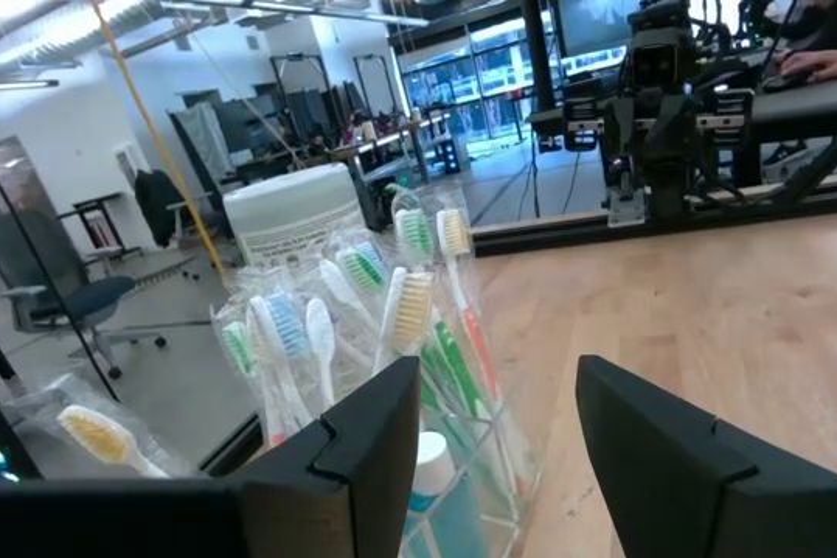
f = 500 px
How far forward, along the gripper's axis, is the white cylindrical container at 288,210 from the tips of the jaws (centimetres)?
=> 27.9
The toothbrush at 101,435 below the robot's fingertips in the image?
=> yes
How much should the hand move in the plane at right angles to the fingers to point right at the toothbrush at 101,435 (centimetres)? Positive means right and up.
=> (-14.6, -6.7)
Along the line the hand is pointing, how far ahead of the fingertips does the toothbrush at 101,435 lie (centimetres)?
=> 6.6
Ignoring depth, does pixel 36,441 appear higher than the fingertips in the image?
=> no
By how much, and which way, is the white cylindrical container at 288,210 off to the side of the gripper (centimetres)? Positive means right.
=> -13.3
